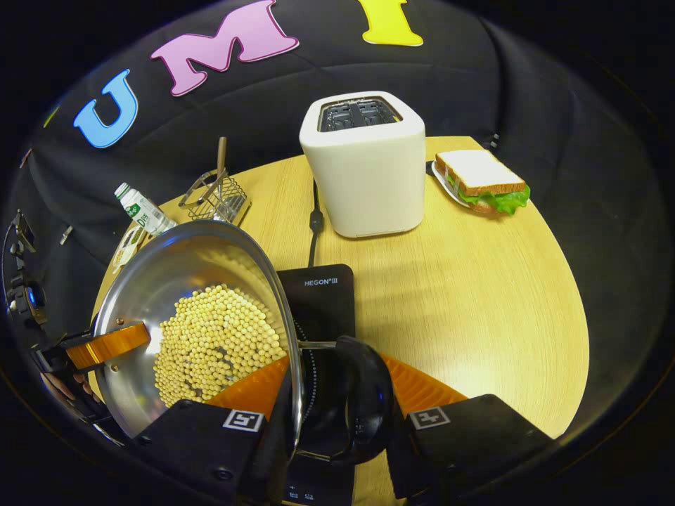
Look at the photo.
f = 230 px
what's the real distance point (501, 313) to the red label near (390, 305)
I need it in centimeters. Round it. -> This image doesn't seem to have a red label in it.
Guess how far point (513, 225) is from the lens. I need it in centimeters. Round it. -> 25 cm
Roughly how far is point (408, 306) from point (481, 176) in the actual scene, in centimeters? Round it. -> 22 cm
